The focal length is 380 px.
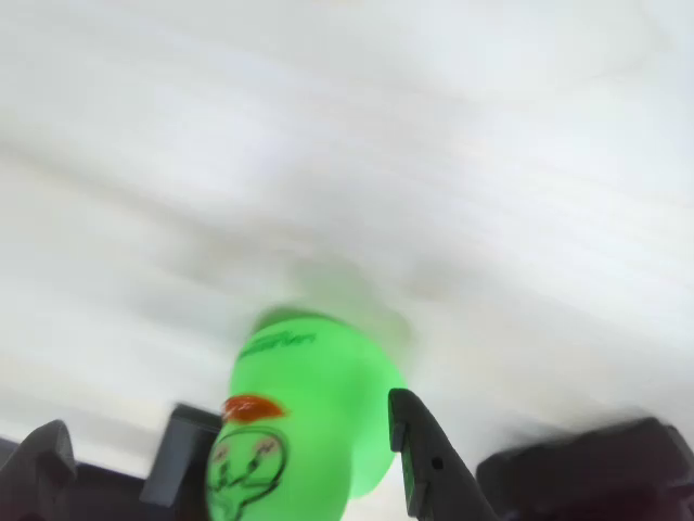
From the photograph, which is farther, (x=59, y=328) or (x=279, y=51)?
(x=59, y=328)

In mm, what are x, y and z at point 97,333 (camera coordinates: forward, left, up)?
(131, 76, -17)

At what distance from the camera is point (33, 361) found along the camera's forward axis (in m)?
0.140

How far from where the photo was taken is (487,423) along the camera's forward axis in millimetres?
128

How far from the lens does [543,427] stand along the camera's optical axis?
0.126 meters

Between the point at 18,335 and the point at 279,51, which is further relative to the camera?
the point at 18,335

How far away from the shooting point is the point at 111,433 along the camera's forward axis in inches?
5.97

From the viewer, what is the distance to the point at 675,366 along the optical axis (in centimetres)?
11.2

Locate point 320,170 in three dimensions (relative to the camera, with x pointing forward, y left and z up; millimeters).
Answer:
(99, -1, 30)

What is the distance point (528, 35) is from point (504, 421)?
11.1cm

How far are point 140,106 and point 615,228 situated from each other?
0.413 feet

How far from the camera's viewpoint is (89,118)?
3.93 inches

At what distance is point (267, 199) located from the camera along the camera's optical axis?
104 millimetres

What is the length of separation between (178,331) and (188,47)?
8.3 cm

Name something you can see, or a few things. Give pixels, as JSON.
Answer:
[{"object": "green duck", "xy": [309, 424]}]

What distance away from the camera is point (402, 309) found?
114 millimetres

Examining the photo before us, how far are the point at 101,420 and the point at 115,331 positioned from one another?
1.79 inches
